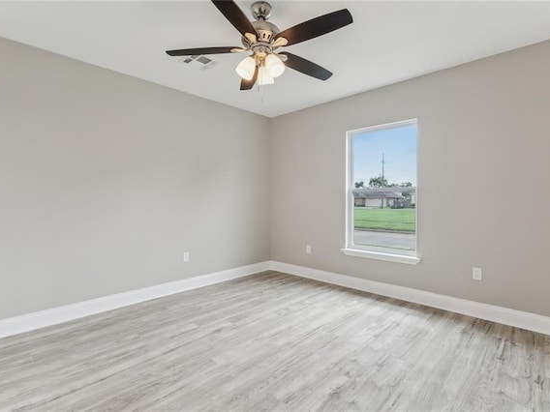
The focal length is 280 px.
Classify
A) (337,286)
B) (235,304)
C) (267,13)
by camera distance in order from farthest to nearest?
1. (337,286)
2. (235,304)
3. (267,13)

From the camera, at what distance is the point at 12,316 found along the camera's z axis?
104 inches

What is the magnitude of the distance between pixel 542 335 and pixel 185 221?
399 centimetres

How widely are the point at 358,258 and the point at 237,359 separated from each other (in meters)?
2.26

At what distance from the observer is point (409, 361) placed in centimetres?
210

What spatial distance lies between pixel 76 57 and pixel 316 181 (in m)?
3.23

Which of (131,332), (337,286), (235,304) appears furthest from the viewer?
(337,286)

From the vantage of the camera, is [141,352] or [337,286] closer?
[141,352]

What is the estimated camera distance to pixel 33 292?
277 centimetres

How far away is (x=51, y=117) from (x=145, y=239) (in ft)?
5.13

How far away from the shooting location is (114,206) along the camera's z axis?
3.28 meters

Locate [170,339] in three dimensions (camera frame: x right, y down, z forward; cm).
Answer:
(-90, 117, 249)

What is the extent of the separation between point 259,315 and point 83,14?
3.06 meters

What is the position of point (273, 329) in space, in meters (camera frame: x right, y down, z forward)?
(-0.01, 1.16, 2.66)

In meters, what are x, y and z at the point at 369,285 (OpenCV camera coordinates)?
(1.26, 1.06, 3.72)

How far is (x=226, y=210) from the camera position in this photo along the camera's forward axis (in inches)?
172

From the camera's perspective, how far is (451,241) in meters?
3.05

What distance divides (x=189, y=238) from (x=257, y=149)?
6.18ft

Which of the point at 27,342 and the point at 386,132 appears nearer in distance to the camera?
the point at 27,342

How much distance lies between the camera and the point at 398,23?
2.28 metres

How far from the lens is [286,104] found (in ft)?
14.2

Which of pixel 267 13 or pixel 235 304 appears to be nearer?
pixel 267 13

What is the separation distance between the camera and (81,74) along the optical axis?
9.95 ft
